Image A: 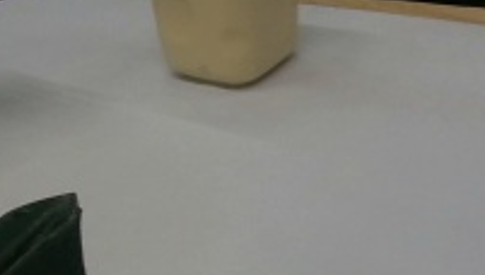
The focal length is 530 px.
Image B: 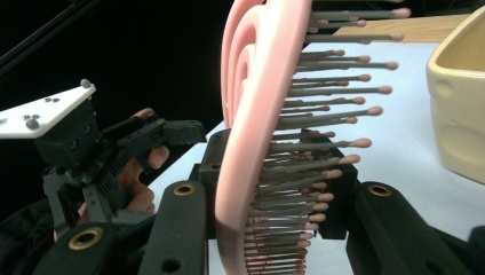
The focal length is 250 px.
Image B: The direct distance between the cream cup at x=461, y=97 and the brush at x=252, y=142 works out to 16.7 cm.
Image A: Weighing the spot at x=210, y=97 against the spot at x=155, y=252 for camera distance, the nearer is the spot at x=155, y=252.
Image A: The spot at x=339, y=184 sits 26.6 cm from the camera.
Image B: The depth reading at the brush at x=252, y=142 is 5.8 cm.
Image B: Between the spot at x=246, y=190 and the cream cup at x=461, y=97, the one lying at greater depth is the cream cup at x=461, y=97.
